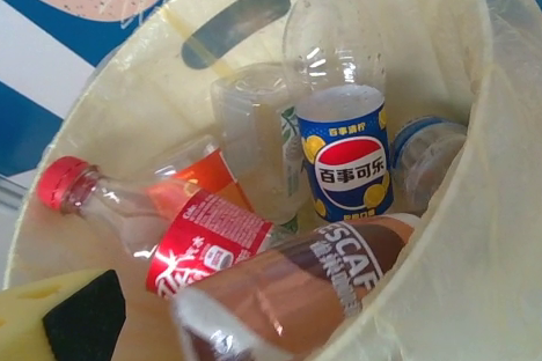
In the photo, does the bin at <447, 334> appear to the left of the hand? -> no
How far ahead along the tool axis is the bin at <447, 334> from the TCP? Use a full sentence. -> Only counting the approach direction, the bin at <447, 334> is forward of the fingertip plane by 1.9 centimetres.
